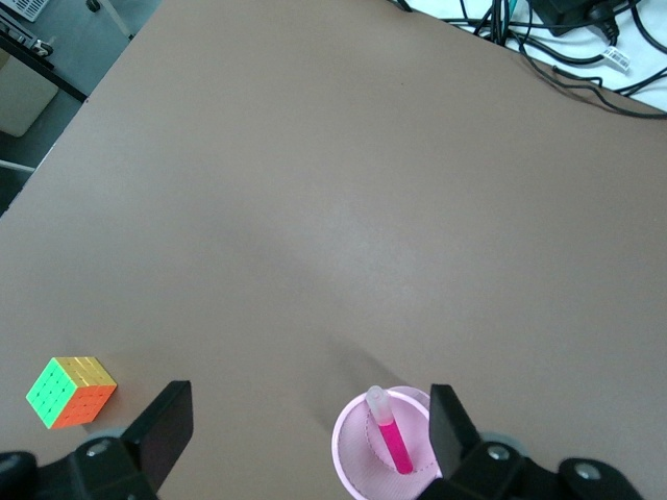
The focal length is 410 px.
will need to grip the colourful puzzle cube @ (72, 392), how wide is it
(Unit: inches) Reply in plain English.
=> For the colourful puzzle cube @ (72, 392), the width is 3.3in.
